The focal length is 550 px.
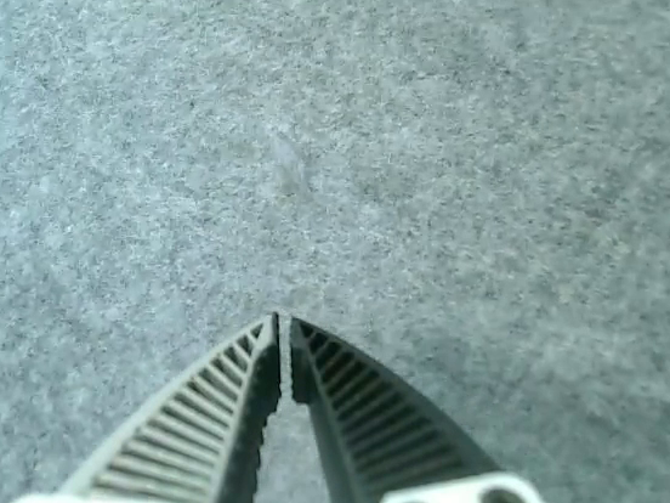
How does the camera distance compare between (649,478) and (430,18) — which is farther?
(430,18)

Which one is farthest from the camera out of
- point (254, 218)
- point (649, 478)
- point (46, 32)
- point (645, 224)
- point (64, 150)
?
point (46, 32)

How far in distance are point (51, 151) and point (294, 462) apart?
14.9 centimetres

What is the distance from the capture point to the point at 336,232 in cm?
17.9

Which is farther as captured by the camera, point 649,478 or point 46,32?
point 46,32

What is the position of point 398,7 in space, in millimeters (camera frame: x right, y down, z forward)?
(24, -91, 204)

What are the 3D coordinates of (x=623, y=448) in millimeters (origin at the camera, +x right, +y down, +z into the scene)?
(75, 51, 146)

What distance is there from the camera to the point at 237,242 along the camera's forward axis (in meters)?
0.185

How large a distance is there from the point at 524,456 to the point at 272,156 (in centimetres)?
12.3

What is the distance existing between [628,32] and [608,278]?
86 mm

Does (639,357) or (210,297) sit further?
(210,297)

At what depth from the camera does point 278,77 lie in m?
0.204

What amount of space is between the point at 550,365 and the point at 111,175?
6.39 inches

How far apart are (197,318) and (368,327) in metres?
0.056

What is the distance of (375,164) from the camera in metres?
0.185

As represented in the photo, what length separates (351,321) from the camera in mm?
169

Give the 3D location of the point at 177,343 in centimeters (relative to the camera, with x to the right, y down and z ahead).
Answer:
(-5.1, 3.0, 17.7)

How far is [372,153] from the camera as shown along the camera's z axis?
18.7 centimetres

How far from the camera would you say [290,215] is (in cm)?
18.4

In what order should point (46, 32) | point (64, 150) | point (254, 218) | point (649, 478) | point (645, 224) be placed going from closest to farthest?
point (649, 478) < point (645, 224) < point (254, 218) < point (64, 150) < point (46, 32)

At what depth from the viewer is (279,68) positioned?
8.06 inches

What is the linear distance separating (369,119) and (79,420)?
0.138m

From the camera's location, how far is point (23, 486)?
0.170 m
